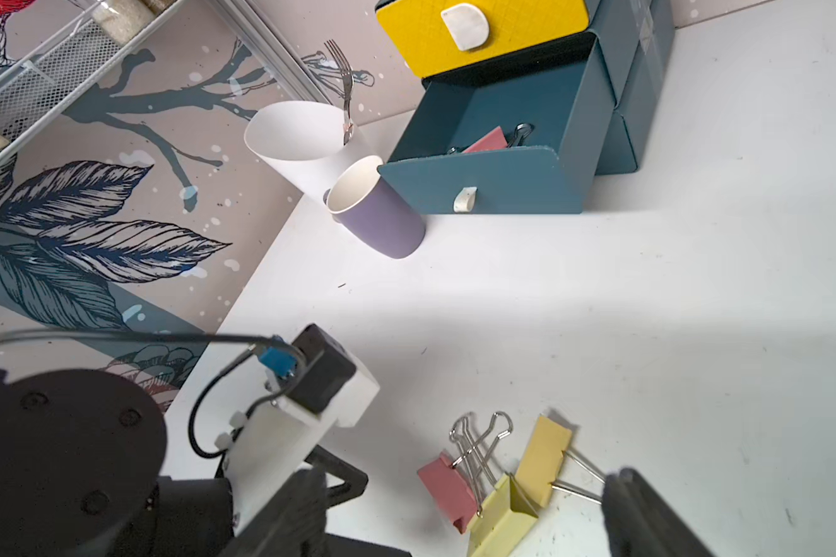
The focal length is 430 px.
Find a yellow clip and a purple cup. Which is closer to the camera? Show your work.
Yellow clip: at (506, 520), depth ~ 26.9 cm
Purple cup: at (368, 207), depth ~ 46.2 cm
Depths: 26.9 < 46.2
Answer: yellow clip
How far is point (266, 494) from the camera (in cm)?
21.0
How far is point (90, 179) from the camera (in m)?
0.611
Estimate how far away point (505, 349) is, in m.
0.381
